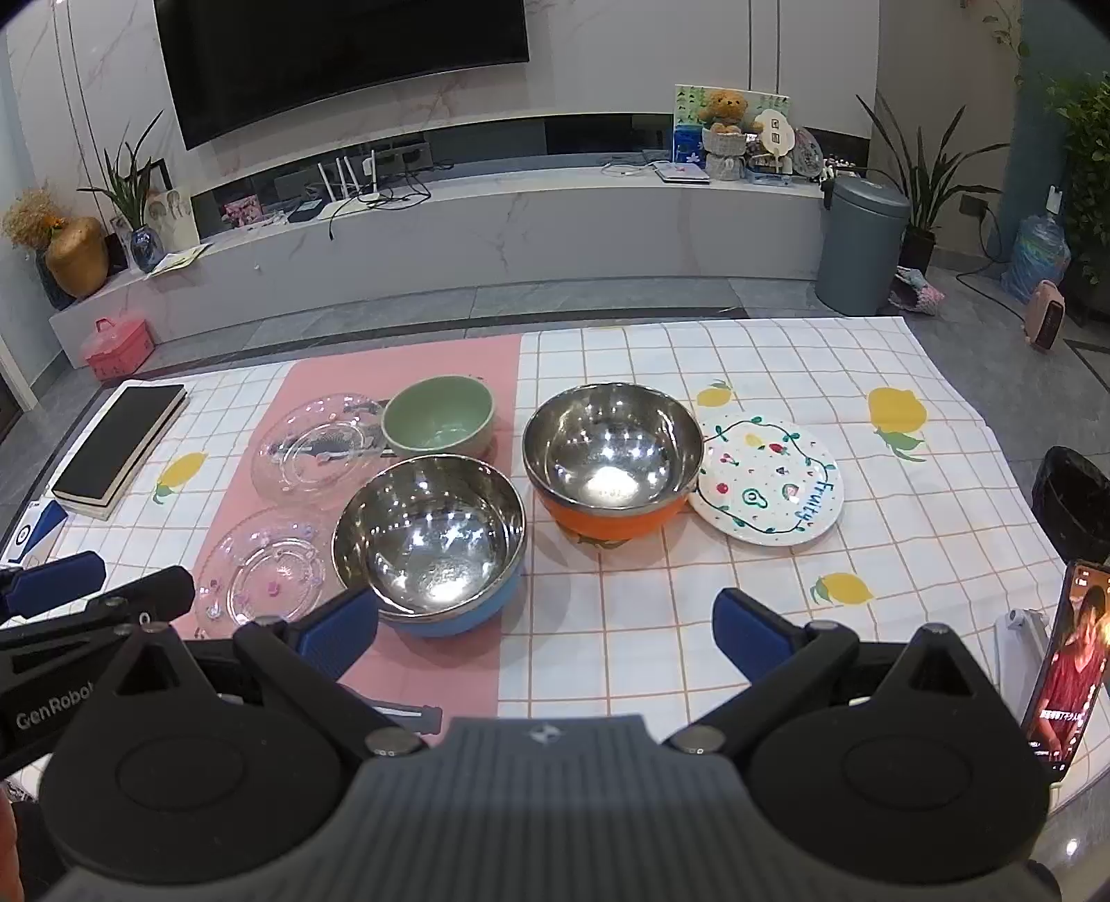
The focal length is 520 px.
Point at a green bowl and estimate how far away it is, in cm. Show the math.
Pixel: (445, 415)
Edges: (382, 417), (493, 415)
Apparent size = √((493 − 382)² + (417 − 415)²) = 111 px
Real size ≈ 9.8 cm
Depth = focal length × real size / apparent size = 520 × 9.8 / 111 = 45.9 cm
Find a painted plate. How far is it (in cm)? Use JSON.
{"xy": [769, 483], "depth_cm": 41.0}
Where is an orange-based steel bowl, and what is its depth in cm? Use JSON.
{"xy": [615, 452], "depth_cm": 39.9}
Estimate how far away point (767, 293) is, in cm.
146.1
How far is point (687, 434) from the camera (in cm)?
37.3
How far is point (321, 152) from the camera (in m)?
1.43
